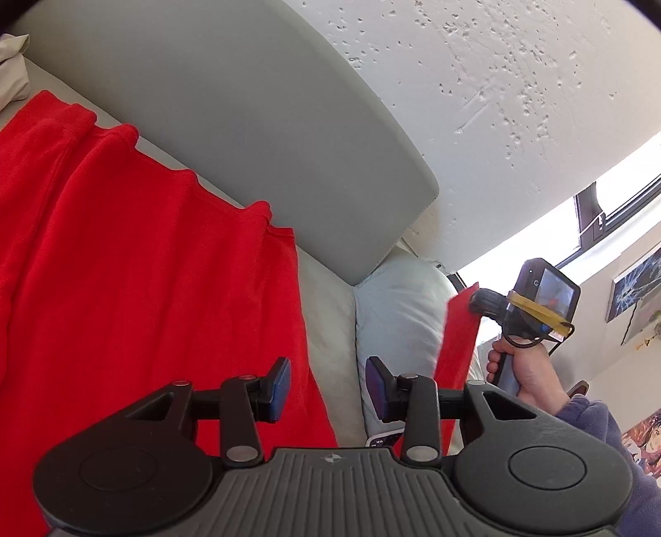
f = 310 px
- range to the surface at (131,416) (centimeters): 6.8
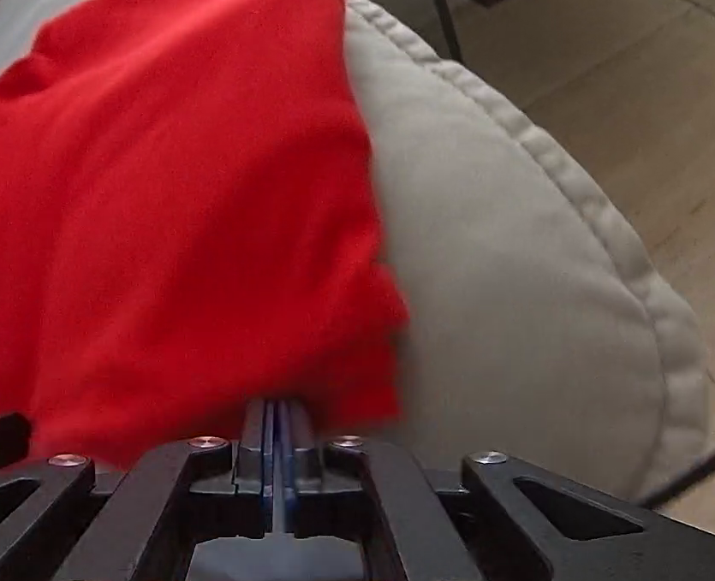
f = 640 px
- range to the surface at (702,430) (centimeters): 16.0
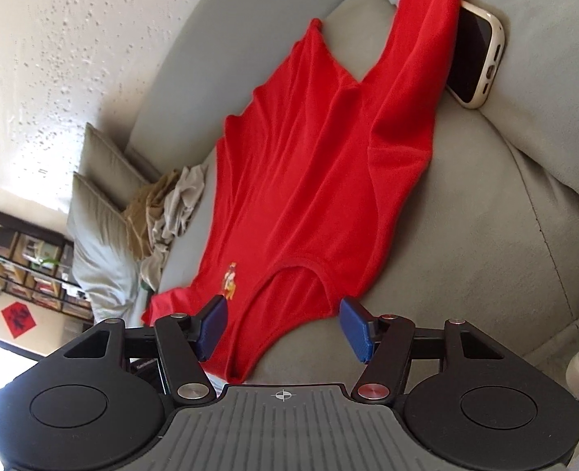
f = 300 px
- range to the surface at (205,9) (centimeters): 53.1
